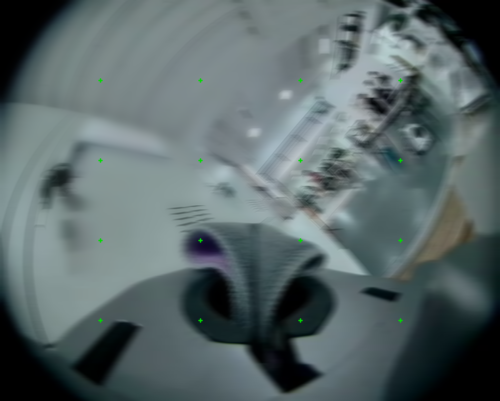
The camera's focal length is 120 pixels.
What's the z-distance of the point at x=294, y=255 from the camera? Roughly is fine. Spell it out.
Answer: Six centimetres
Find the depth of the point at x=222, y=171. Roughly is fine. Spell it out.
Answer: Forty-nine centimetres
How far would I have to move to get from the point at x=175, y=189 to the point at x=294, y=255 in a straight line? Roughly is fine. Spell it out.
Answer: Twenty-two centimetres
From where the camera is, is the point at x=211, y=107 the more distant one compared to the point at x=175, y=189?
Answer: Yes
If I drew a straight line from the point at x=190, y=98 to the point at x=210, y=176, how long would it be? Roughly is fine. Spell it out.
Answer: One hundred thirty-six centimetres
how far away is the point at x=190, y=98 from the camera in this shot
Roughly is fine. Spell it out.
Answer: One hundred centimetres
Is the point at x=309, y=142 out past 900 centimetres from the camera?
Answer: No
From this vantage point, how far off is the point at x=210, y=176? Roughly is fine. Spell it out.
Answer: Thirty-six centimetres
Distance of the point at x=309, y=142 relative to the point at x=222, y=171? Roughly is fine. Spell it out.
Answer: Six hundred twenty-one centimetres
